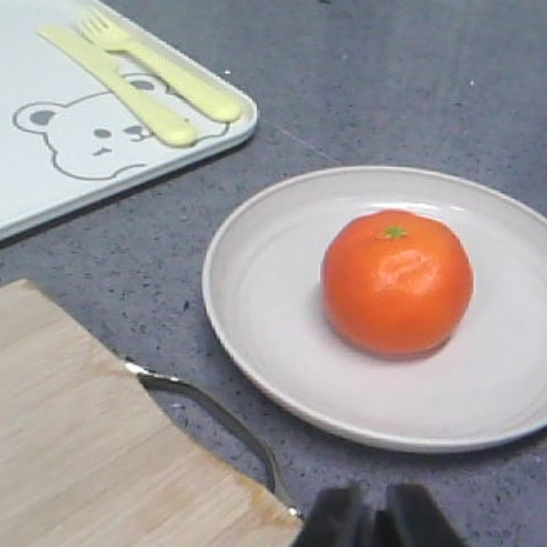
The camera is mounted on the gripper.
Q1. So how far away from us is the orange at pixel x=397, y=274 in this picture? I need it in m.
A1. Approximately 0.359 m.

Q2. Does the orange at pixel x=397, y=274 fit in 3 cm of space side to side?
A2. No.

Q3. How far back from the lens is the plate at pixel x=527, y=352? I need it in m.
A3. Approximately 0.406 m.

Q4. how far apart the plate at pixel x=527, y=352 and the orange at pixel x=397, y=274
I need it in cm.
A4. Approximately 8.8 cm.

